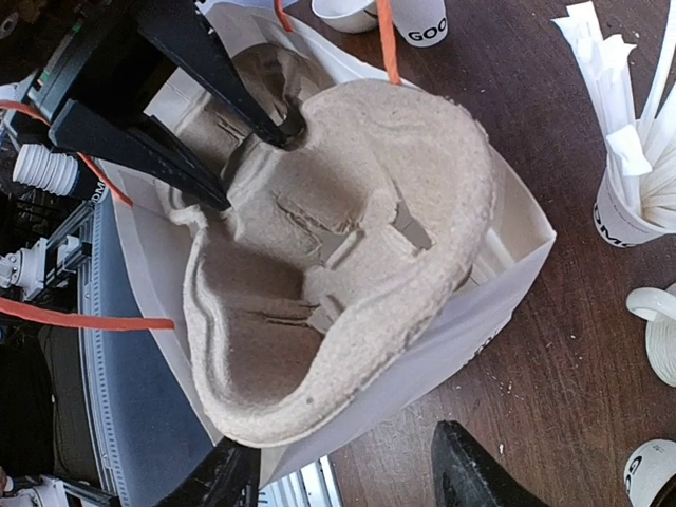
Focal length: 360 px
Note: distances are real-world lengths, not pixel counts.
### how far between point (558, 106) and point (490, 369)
286 mm

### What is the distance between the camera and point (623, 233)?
230 mm

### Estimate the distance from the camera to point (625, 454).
226 mm

